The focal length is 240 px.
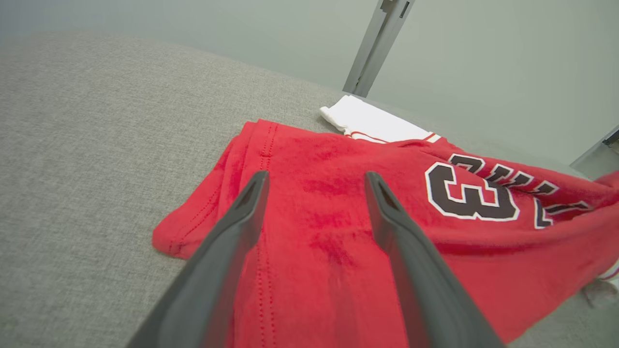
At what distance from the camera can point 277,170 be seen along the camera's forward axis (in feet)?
0.575

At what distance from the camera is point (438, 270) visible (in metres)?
0.063

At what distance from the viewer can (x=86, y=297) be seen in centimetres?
10.1

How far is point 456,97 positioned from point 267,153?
71.1 cm

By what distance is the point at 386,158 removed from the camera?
189 millimetres

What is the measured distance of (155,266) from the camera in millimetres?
120

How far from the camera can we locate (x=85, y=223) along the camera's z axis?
0.123 metres

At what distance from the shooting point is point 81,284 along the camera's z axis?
0.341 ft

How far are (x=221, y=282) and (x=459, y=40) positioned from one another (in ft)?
2.438

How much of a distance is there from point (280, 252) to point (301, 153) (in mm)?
81

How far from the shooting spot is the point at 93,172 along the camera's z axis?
14.4 centimetres

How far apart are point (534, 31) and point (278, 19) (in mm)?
647

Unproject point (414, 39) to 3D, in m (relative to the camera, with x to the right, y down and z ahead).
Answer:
(0.261, -0.311, 0.585)

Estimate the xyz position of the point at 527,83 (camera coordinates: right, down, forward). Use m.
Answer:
(0.626, -0.230, 0.655)

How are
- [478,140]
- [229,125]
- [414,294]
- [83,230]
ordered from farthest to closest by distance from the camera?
[478,140] → [229,125] → [83,230] → [414,294]

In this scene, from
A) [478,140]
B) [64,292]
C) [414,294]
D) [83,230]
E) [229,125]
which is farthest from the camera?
[478,140]

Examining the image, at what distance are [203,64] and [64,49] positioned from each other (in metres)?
0.144

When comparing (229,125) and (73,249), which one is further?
(229,125)

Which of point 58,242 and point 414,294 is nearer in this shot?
point 414,294

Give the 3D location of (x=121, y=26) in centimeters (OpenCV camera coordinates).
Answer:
(-45.1, -32.3, 53.1)

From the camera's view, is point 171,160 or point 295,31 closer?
point 171,160

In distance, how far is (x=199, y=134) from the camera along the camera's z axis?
0.195 meters
